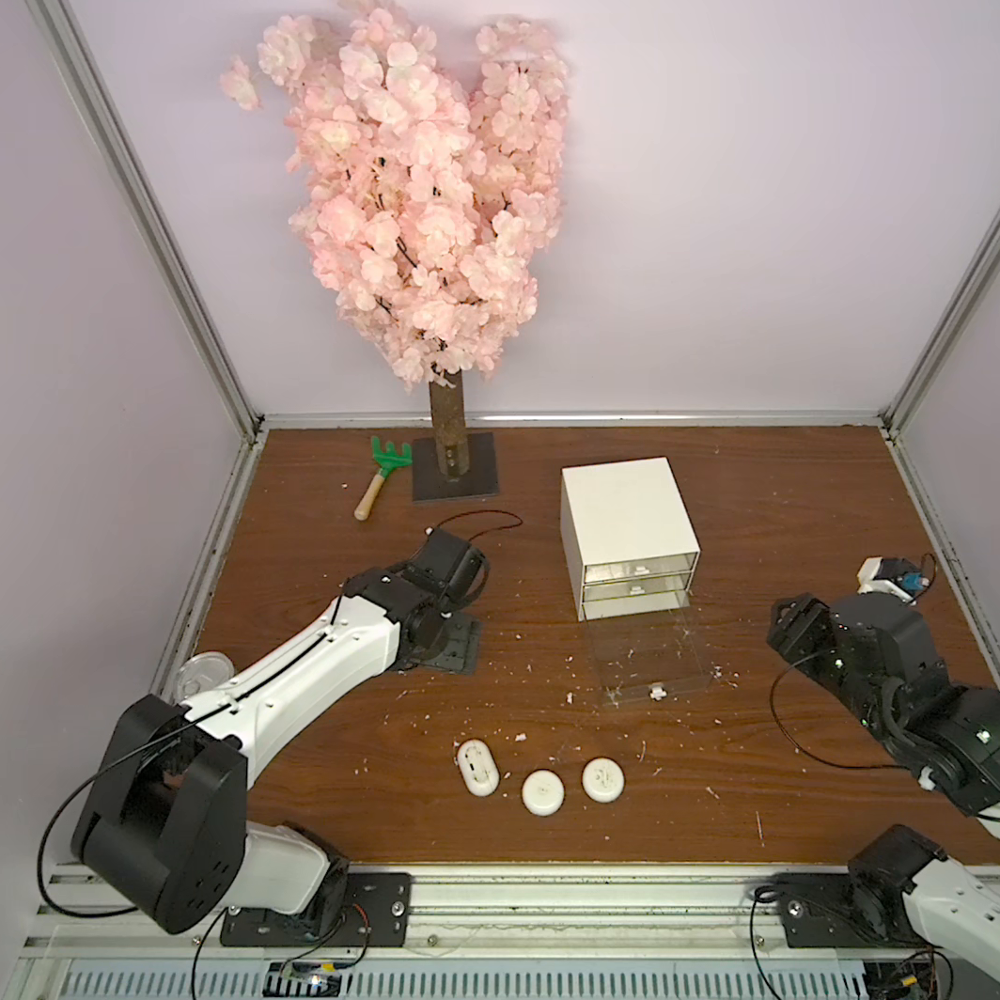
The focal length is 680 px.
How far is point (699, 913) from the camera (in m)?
0.760
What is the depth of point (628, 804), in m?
0.818
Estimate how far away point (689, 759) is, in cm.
85.6
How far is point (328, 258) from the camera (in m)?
0.772
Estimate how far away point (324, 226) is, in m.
0.726
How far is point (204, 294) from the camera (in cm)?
108.6
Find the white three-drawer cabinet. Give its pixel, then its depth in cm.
(630, 539), 90.0 cm
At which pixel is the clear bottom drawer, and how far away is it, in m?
(635, 661), 0.939 m
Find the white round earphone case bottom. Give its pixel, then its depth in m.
(543, 791), 0.815 m
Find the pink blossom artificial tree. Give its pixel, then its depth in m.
(430, 209), 0.671 m
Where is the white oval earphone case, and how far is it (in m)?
(480, 769), 0.827 m
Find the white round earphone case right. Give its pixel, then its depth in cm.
(603, 775), 81.9 cm
